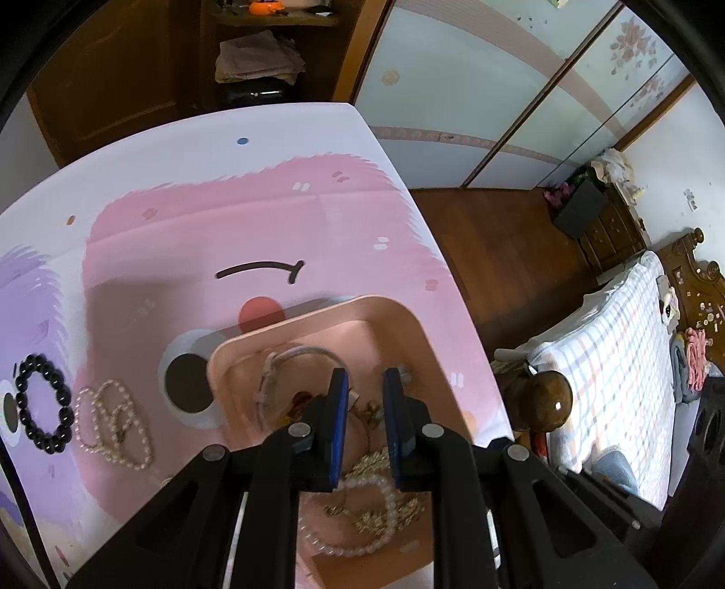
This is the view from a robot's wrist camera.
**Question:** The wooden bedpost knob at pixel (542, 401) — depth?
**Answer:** Close to 37.8 cm.

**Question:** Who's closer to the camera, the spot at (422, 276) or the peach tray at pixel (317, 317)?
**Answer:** That's the peach tray at pixel (317, 317).

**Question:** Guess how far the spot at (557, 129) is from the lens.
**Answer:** I'd estimate 93.3 cm.

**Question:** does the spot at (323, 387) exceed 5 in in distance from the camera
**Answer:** Yes.

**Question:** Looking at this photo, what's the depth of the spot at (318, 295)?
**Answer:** Close to 21.0 cm.

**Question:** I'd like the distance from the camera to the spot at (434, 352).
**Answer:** 16.7 cm.

